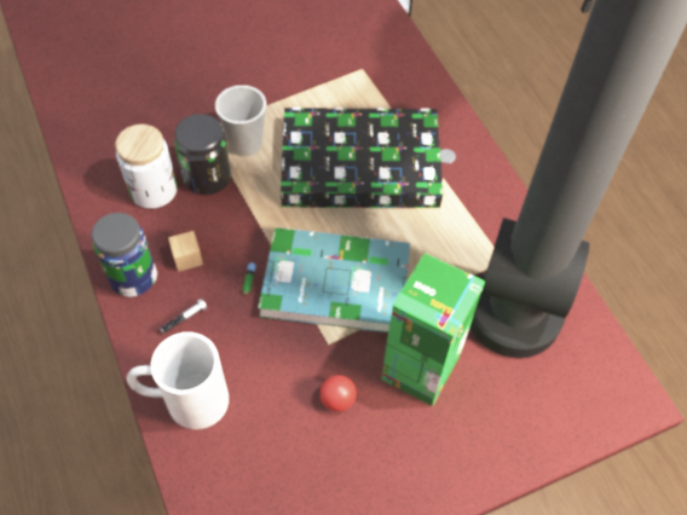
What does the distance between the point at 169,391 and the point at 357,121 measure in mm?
504

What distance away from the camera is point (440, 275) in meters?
0.884

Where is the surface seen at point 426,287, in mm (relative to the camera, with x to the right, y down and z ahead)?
(88, 31, 876)

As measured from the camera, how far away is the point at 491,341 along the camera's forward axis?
3.399 feet

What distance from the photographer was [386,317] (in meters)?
1.050

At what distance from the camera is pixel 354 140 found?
1185mm

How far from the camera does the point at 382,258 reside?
109.6cm

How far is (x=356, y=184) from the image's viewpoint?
3.754 feet

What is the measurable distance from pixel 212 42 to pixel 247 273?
0.445 meters

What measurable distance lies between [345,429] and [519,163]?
1.531 meters

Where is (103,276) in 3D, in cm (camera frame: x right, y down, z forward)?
(-32.2, 2.5, 110.5)

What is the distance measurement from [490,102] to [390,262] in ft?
4.987

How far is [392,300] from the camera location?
106.3 cm

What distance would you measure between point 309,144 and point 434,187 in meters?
0.191

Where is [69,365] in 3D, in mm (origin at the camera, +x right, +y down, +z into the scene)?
(-669, 264, 2012)

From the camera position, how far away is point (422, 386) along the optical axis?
0.985m

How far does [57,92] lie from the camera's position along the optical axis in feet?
4.177

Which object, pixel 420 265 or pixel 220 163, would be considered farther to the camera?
pixel 220 163

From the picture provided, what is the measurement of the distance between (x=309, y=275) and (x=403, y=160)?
225 millimetres
